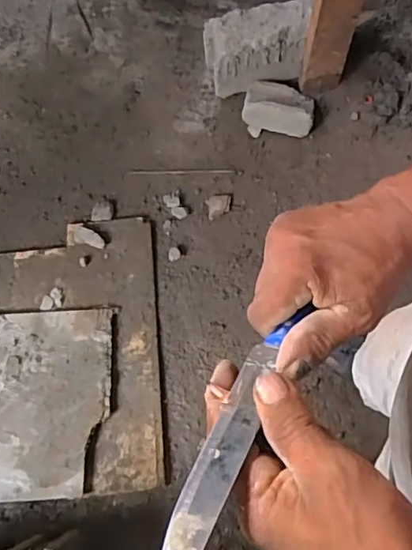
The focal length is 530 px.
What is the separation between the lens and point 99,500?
1194mm

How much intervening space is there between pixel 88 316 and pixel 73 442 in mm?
279

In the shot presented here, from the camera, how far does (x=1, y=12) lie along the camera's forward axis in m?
1.622

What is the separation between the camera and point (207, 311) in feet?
4.354

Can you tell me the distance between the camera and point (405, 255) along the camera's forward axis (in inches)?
12.27

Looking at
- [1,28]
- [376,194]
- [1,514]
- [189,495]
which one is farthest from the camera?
[1,28]

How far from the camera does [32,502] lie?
120.6 centimetres

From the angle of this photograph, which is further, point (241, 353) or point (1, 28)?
point (1, 28)

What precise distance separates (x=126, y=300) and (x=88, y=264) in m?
0.137

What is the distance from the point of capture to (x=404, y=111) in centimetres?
147.2

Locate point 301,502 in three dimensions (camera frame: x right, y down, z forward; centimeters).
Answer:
(4.5, 10.5, 25.9)

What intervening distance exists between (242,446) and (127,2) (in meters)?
1.664

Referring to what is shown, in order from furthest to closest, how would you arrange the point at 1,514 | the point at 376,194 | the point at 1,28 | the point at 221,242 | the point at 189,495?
the point at 1,28, the point at 221,242, the point at 1,514, the point at 376,194, the point at 189,495

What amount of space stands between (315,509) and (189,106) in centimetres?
138.3

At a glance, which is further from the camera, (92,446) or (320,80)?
(320,80)

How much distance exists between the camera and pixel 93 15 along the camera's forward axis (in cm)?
159.3

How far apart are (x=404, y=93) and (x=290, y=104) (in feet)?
1.144

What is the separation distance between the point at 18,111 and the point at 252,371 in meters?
1.421

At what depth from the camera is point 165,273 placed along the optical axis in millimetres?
1354

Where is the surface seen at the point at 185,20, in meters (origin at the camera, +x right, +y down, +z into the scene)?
(-0.065, -0.794, 1.593)

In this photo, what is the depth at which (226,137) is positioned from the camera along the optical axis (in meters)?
1.470

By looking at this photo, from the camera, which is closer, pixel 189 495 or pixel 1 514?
pixel 189 495

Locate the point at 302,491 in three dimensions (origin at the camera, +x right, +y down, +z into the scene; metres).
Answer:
(0.046, 0.100, 0.261)
